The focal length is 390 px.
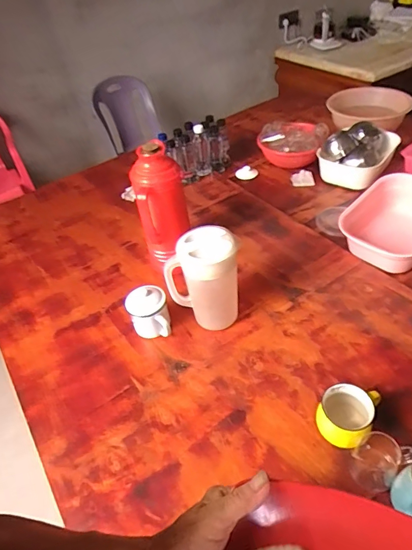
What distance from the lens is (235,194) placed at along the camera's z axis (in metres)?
1.447

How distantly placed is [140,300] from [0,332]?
0.433 meters

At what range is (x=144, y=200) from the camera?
0.968 meters

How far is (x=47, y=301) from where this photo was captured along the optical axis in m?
1.122

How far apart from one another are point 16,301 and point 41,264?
17.1 centimetres

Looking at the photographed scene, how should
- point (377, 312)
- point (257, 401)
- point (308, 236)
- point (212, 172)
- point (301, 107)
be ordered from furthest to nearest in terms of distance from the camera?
point (301, 107)
point (212, 172)
point (308, 236)
point (377, 312)
point (257, 401)

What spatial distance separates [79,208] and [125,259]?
37.8 cm

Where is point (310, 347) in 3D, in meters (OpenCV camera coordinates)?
(0.237, 0.164, 0.899)

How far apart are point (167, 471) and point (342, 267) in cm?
68.7

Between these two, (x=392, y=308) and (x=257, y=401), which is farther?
(x=392, y=308)

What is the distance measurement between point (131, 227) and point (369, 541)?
1190mm

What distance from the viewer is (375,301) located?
0.979 m

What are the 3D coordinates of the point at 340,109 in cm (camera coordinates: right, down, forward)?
(59.2, -73.2, 174.0)

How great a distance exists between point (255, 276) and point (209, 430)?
467 millimetres

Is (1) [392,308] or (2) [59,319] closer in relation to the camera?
(1) [392,308]

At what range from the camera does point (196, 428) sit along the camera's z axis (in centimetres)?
79.1

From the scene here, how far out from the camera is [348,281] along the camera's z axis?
3.424ft

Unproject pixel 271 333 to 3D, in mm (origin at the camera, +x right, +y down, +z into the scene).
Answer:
(156, 139, 942)

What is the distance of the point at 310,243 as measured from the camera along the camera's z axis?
119.4 centimetres

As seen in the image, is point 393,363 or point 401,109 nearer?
point 393,363

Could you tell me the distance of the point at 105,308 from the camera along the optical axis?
3.496 ft

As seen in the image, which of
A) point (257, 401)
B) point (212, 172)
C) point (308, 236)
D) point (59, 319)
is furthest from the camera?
point (212, 172)

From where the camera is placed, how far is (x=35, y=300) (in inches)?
44.61
